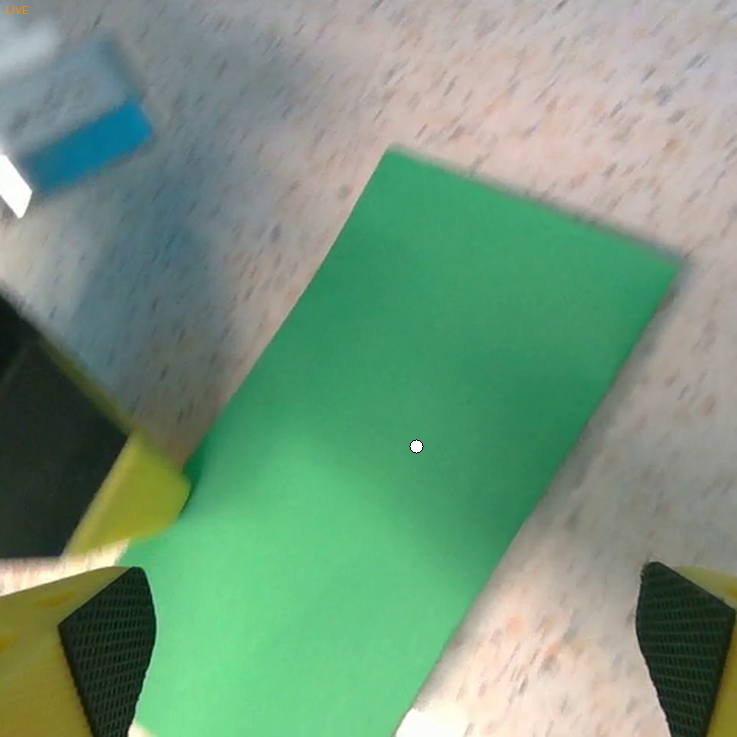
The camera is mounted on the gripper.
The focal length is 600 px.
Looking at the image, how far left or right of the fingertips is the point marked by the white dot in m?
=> right 0.007 m
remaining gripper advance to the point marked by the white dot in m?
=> 0.079 m
